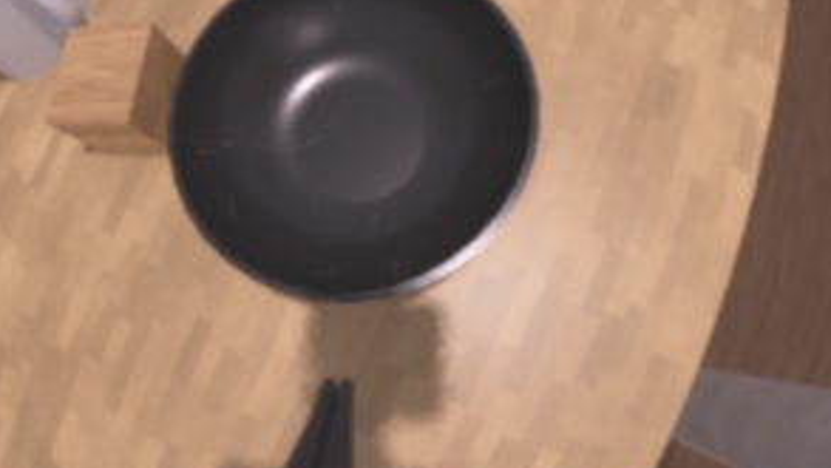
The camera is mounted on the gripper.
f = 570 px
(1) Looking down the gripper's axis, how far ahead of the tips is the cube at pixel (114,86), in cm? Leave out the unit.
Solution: 11.2
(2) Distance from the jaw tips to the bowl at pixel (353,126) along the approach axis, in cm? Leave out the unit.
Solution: 14.0
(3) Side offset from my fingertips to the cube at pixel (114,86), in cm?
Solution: left 10.0
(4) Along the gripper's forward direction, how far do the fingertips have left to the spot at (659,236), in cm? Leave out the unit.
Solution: 11.9
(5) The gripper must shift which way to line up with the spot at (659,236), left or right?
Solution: right
